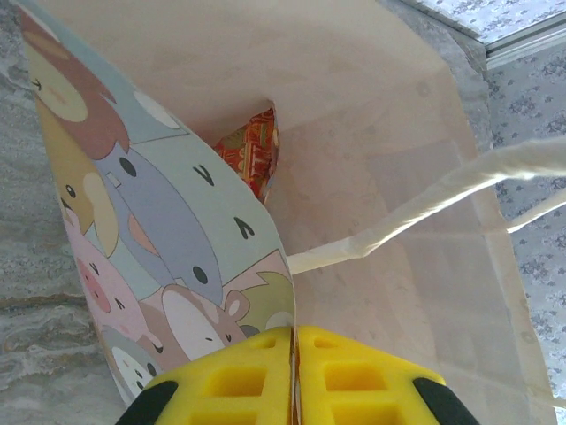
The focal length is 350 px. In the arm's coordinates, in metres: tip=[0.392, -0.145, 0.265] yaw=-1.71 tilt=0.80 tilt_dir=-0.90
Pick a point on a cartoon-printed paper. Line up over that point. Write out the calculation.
Cartoon-printed paper: at (178, 250)
Going straight down, the gripper lands at: (123, 278)
Offset right in the picture: about -0.023 m, ignoring height (the point only appears right of the landing spot because of the viewpoint)
Offset up in the picture: about 0.025 m
Picture right, in the arm's axes = (cos(yaw), sin(yaw)) = (cos(-1.71), sin(-1.71)) = (-0.139, -0.990)
Picture up, in the arm's axes = (-sin(yaw), cos(yaw)) = (0.990, -0.139)
Move = offset right * picture right + offset up * picture up = -0.023 * (-0.139, -0.990) + 0.025 * (0.990, -0.139) = (0.028, 0.019) m
Target = tip + move = (0.392, -0.145) + (0.028, 0.019) = (0.420, -0.126) m
Distance to move = sqrt(0.028^2 + 0.019^2) = 0.034 m
Lined up before the move (within 0.02 m)? 0.034 >= 0.02, so no
